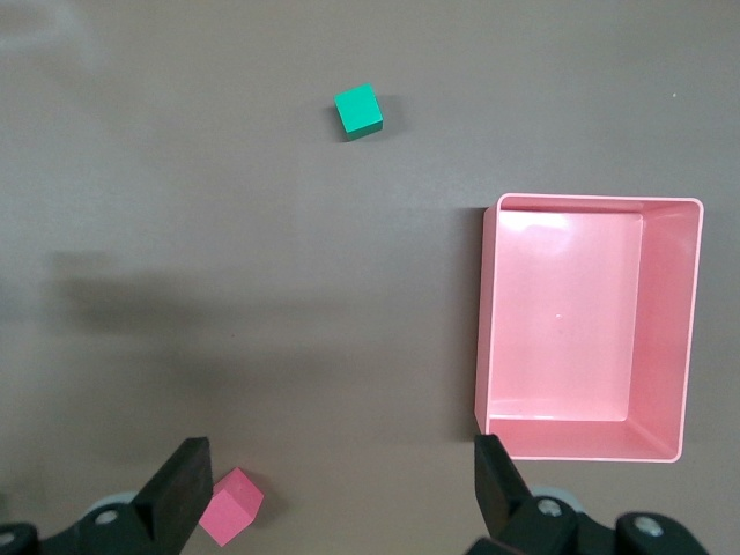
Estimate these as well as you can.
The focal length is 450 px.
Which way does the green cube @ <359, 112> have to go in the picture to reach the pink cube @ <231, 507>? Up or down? down
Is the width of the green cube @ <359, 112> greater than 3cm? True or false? true
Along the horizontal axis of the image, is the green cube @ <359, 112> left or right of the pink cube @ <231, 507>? right
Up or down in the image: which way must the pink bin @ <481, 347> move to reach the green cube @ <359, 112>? up
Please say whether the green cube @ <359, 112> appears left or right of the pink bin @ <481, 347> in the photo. left
